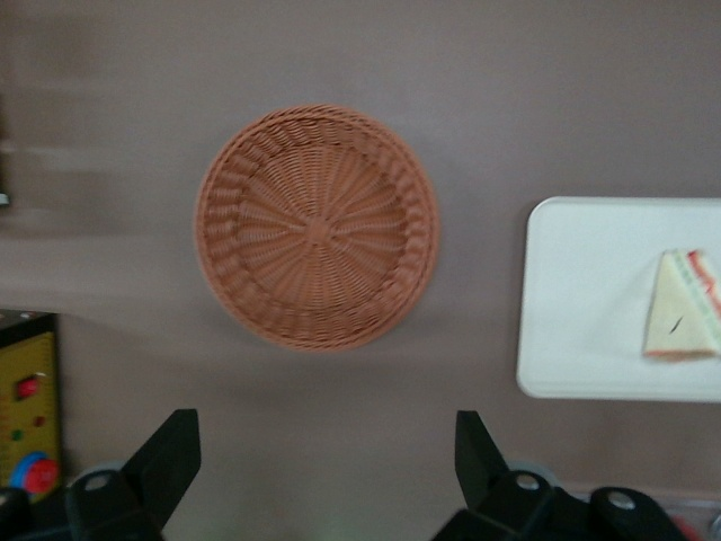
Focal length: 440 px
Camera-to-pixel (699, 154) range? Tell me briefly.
The estimated depth of pixel (699, 154) from the camera is 54.5 cm.

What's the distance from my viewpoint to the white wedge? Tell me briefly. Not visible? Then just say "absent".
Relative to the camera, the white wedge sits at a depth of 57.6 cm.

